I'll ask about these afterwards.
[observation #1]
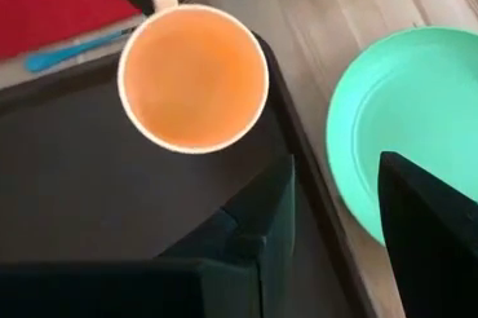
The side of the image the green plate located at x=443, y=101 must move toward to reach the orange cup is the left.
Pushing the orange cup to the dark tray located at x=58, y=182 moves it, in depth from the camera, farther
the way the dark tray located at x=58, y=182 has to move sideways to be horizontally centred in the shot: right.
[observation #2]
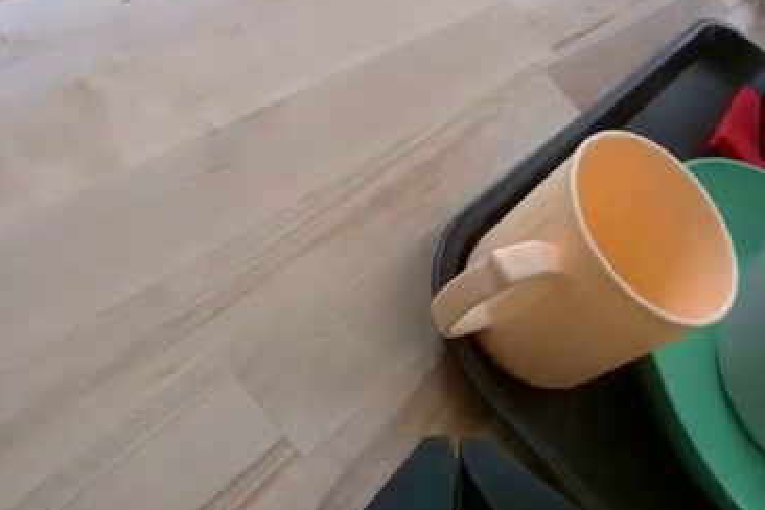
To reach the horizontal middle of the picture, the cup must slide left.
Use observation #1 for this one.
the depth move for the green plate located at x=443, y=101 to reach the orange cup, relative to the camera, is closer
